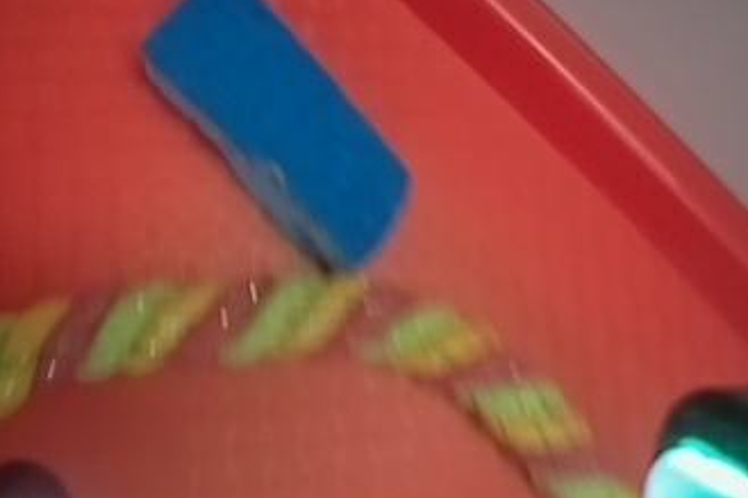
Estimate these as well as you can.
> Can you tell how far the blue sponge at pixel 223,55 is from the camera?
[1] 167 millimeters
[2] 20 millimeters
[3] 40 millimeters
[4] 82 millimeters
1
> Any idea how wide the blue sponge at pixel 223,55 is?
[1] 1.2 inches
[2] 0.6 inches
1
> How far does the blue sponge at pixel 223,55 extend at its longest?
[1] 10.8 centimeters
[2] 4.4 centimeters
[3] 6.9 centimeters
3
